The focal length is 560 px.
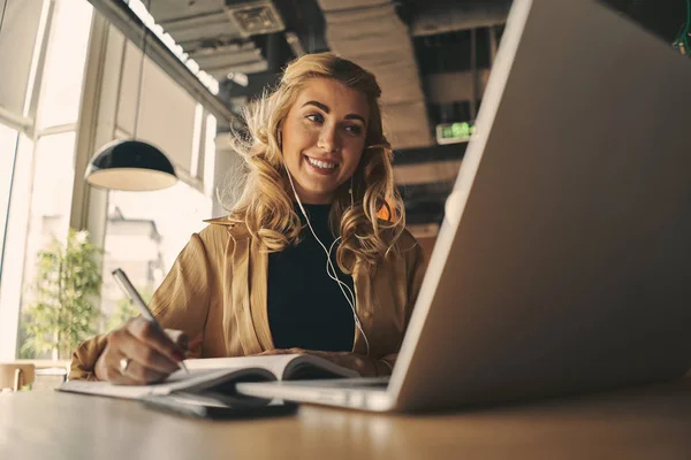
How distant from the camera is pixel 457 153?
849 cm

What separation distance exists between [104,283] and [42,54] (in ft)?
8.46

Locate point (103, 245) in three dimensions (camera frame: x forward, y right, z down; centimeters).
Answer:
(648, -282, 18)

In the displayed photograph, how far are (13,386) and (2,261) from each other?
7.90ft

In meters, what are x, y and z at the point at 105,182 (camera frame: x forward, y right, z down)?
(3.87, -1.67, -0.33)

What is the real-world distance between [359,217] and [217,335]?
1.75 feet

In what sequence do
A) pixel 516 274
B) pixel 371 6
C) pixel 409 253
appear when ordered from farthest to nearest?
pixel 371 6
pixel 409 253
pixel 516 274

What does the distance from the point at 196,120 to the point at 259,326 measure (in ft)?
23.5

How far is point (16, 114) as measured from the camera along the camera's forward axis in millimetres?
5668

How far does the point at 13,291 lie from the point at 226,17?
11.5ft

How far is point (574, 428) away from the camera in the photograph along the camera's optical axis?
437 millimetres

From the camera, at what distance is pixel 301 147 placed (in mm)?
1662

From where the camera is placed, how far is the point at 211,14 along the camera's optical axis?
5.39 metres

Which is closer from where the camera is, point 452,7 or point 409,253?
point 409,253

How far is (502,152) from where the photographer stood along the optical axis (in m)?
0.38

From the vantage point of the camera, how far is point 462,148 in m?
8.18

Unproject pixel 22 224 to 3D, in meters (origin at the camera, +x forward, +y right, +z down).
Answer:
(5.74, -3.33, -0.05)

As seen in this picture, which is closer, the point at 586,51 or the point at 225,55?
the point at 586,51

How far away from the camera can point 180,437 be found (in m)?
0.43

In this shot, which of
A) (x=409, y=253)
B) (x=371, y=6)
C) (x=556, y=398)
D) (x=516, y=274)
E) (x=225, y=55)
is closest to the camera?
(x=516, y=274)

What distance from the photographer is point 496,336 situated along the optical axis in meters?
0.47

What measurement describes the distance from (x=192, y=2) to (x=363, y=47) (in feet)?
5.54
